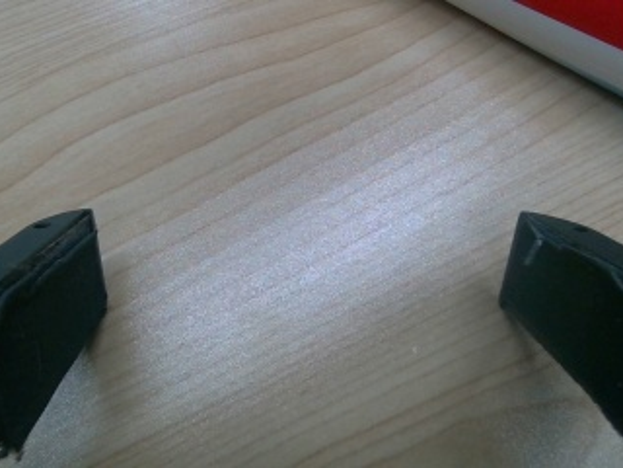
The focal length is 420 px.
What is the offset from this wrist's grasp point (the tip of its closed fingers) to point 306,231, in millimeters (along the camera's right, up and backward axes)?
(-2, 3, 3)

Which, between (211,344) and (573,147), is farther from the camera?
(573,147)

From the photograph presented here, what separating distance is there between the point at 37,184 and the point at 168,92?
4.4 centimetres

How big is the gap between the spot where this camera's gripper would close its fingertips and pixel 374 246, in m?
0.016

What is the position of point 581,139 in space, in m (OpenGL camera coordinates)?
(0.077, 0.027, -0.128)

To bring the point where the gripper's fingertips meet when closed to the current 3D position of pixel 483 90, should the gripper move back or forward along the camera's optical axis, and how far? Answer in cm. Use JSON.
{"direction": "forward", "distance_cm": 1.9}

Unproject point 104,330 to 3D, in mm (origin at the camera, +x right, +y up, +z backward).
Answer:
(-48, -23, -95)

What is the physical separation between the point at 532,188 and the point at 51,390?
4.82 inches

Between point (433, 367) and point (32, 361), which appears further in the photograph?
point (433, 367)

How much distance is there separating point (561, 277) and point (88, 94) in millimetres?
126

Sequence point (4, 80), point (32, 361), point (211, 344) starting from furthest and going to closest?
point (4, 80) > point (211, 344) > point (32, 361)

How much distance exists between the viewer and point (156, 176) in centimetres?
11.1

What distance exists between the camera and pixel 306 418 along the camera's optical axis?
0.092 m

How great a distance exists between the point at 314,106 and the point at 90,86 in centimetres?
6.6

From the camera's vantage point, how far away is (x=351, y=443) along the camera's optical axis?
0.092 m

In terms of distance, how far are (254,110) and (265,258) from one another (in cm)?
4.5

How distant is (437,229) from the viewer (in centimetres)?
11.2

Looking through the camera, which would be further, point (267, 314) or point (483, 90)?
point (483, 90)

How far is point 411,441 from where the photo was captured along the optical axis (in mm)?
93

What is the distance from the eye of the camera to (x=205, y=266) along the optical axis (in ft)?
0.337

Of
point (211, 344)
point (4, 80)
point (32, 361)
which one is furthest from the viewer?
point (4, 80)

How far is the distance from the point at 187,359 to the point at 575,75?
141mm

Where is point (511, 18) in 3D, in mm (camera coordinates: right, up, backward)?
(58, 63, -127)

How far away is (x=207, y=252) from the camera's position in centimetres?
10.4

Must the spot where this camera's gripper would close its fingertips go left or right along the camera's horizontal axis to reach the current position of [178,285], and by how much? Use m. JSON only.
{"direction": "left", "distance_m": 0.033}

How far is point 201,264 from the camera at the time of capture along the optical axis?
0.103 m

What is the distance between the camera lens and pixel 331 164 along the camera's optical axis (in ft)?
0.383
